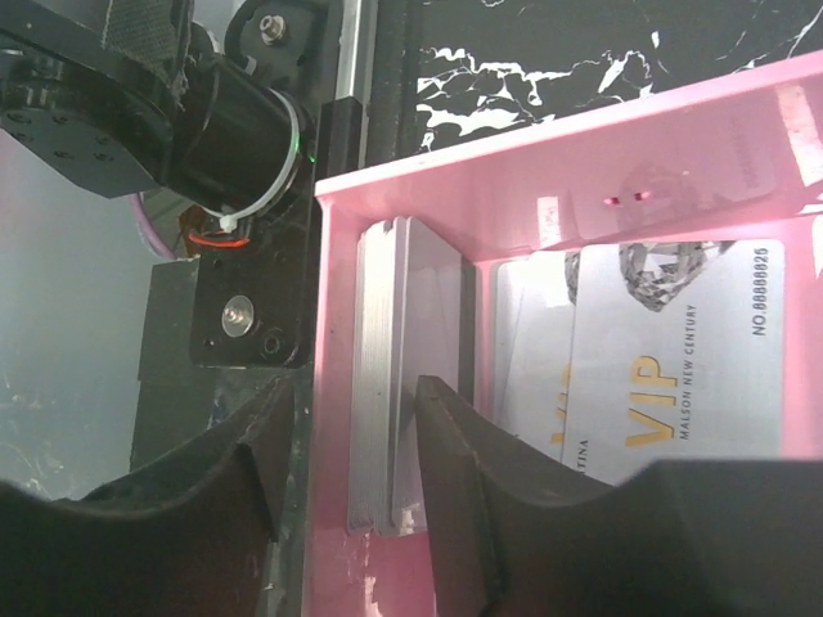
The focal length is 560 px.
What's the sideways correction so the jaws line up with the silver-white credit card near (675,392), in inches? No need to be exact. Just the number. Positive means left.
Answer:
-4
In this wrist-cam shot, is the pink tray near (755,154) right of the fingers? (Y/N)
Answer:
Y
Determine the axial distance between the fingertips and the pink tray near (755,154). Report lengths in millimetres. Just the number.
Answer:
20
